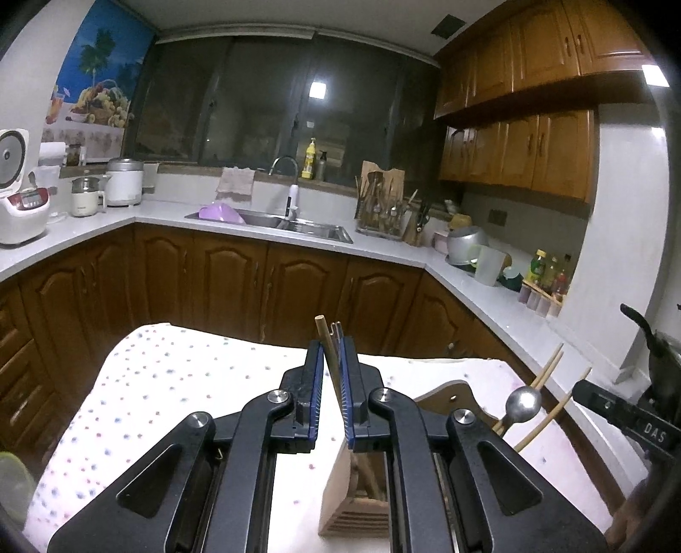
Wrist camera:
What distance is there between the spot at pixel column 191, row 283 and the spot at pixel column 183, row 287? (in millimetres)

about 55 mm

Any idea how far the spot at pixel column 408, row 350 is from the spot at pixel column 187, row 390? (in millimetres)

about 1080 mm

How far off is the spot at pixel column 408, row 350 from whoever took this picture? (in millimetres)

about 1194 mm

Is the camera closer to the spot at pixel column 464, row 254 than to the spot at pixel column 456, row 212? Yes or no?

yes

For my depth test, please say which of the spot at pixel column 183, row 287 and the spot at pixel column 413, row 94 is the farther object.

the spot at pixel column 413, row 94

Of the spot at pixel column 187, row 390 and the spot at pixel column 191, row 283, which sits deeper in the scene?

the spot at pixel column 191, row 283

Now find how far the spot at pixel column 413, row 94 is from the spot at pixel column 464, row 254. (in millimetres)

about 1273 mm

